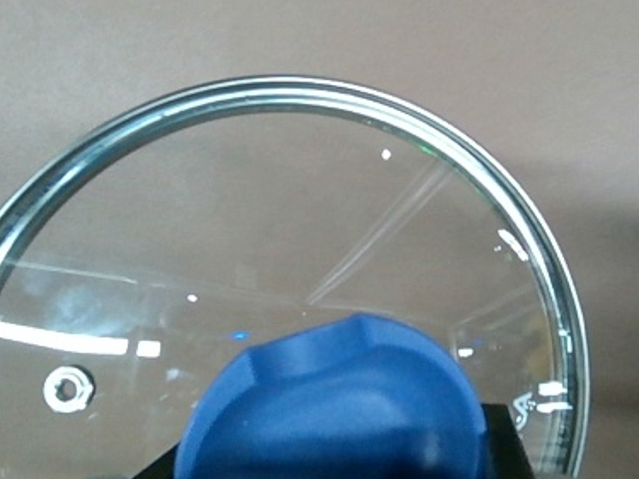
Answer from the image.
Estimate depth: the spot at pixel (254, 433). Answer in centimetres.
Roughly 12.9 centimetres.

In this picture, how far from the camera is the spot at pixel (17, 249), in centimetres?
Depth: 18.5 centimetres.

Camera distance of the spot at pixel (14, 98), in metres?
Maybe 0.345 metres.

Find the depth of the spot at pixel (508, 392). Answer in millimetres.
196 millimetres or so.

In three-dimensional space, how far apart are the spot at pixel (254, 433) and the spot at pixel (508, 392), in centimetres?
Around 9.6 centimetres, point to point.

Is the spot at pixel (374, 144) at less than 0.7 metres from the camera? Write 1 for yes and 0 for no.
1

